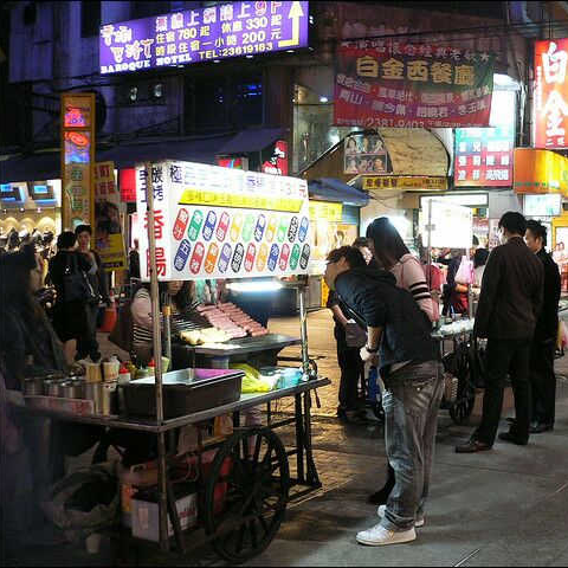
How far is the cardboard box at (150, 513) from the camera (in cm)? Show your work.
Edge pixels: (130, 521), (197, 515)
Physical size: about 37.6 cm
Apparent size = sqrt((197 - 130)^2 + (521 - 515)^2) = 67 px
Focal length: about 770 px
Distance = focal length * physical size / apparent size = 770 * 37.6 / 67 = 432.1 cm
